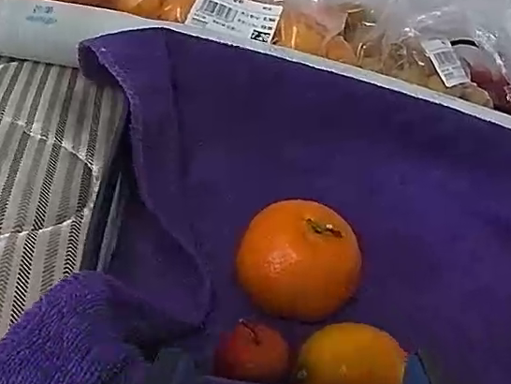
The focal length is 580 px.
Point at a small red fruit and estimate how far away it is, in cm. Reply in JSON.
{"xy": [251, 351], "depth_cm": 16.2}
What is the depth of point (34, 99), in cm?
26.0
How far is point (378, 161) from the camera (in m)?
0.31
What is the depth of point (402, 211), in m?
0.28
